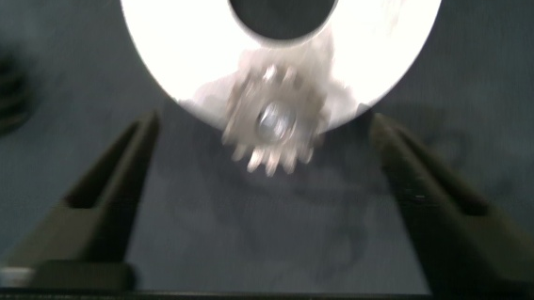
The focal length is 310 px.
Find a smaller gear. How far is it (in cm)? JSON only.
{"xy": [276, 116], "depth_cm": 10.9}
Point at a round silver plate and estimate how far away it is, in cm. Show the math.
Location: (199, 47)
Edge pixels: (135, 45), (422, 45)
Apparent size = 422 - 135 = 287 px
Physical size ≈ 13.0 cm
Depth = focal length × physical size / apparent size = 310 × 13.0 / 287 = 14.0 cm
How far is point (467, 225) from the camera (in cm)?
7.5
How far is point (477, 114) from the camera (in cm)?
15.3
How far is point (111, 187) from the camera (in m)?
0.085
